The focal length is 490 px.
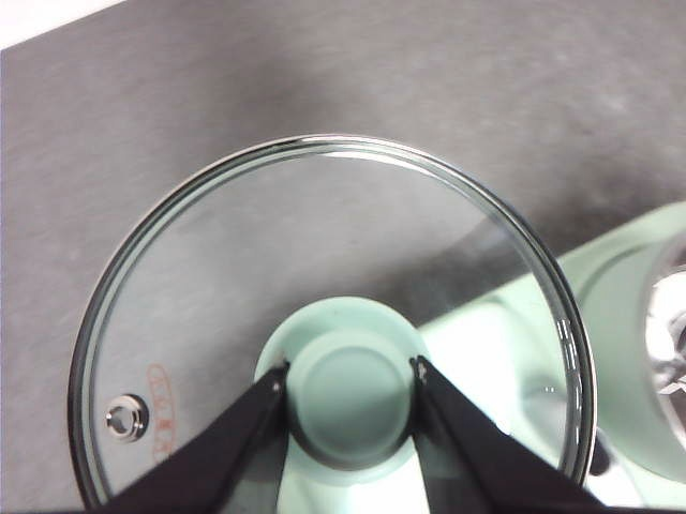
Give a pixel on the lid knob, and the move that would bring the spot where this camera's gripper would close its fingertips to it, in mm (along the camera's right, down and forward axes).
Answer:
(349, 398), offset (-1, 1, -19)

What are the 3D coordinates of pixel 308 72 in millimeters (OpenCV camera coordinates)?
(-38, -163, 429)

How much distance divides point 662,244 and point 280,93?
0.311m

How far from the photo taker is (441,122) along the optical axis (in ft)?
1.381

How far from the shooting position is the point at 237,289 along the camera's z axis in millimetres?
386

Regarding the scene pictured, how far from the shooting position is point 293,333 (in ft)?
0.378

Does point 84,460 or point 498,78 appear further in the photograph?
point 498,78

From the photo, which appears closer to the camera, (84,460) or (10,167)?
(84,460)

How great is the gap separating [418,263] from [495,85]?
0.176 metres

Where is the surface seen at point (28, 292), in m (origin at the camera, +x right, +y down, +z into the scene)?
(-0.253, 0.028, 0.383)

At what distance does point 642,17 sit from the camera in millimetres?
445

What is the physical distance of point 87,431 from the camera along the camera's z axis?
0.462 feet

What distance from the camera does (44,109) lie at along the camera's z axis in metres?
0.417

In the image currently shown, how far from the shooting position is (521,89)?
42.8 cm

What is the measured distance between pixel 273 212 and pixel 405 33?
0.660ft

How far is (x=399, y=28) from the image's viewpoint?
0.440 metres

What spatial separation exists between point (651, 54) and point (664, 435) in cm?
35.3

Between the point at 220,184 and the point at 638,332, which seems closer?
the point at 220,184
